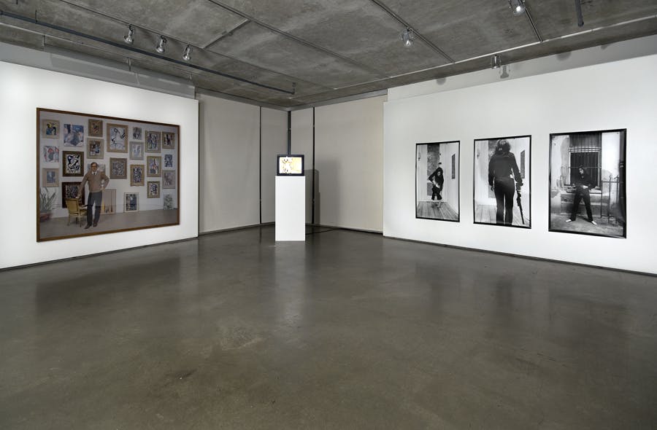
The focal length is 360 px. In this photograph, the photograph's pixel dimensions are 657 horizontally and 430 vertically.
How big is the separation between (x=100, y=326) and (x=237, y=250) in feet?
13.2

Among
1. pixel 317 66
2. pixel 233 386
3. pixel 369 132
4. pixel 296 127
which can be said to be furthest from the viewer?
pixel 296 127

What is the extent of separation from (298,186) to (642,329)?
267 inches

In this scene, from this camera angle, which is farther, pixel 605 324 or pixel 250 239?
pixel 250 239

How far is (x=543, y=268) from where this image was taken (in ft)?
20.5

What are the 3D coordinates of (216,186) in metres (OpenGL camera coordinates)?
(-3.25, 0.84, -10.30)

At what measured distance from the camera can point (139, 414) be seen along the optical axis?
7.70 feet

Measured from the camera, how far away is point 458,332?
3629mm

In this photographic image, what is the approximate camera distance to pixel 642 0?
486 centimetres

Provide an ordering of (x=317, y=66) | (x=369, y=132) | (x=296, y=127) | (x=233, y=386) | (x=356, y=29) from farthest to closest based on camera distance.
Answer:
(x=296, y=127) > (x=369, y=132) > (x=317, y=66) > (x=356, y=29) > (x=233, y=386)

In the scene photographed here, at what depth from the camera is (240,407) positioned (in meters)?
2.43

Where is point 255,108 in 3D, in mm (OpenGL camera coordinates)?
(-2315, 3386, -11336)

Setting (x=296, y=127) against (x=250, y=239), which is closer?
(x=250, y=239)

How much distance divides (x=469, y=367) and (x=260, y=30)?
5.75 metres

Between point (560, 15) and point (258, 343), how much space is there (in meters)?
6.17

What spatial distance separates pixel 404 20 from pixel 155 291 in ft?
18.0

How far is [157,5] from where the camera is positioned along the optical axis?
509 centimetres

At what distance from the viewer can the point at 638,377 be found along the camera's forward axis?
2.81 m

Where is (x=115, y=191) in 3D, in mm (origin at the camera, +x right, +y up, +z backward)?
(-4495, 501, -7512)

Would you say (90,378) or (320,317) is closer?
(90,378)

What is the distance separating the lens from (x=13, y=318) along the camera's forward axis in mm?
3957

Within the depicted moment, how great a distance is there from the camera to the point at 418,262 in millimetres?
6715

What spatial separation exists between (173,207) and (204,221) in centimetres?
146
